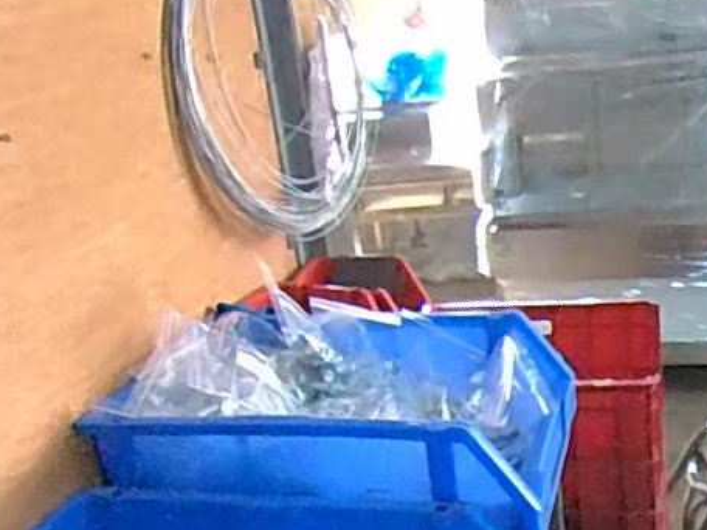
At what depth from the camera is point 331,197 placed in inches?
51.16

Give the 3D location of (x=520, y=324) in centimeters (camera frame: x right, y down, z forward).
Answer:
(19.3, 6.9, 100.8)

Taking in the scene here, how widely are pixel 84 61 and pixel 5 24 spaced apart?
0.101m

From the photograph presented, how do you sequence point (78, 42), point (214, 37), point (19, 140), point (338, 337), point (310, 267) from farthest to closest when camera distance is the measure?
1. point (310, 267)
2. point (214, 37)
3. point (338, 337)
4. point (78, 42)
5. point (19, 140)

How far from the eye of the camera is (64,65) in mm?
866

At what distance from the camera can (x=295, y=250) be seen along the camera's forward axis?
1.303 metres

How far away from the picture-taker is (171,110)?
102.6 centimetres

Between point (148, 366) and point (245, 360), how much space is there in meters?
0.103

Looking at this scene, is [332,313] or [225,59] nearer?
[332,313]

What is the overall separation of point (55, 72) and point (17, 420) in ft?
1.037

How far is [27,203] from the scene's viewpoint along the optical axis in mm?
794

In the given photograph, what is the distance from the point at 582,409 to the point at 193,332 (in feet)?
2.080

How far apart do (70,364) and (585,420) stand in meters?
0.778

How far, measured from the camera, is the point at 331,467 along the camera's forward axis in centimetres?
82.3

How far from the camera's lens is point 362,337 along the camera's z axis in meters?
1.008

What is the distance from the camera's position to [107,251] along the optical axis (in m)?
0.900

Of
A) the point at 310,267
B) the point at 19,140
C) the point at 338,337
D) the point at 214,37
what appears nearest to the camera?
the point at 19,140

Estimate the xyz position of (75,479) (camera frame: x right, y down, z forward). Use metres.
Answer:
(-0.261, 0.203, 0.862)

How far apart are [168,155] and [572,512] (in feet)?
2.643

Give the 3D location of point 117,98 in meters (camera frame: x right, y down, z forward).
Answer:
(-0.235, -0.167, 0.927)

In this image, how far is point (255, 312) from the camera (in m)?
1.114

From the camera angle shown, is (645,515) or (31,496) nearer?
(31,496)
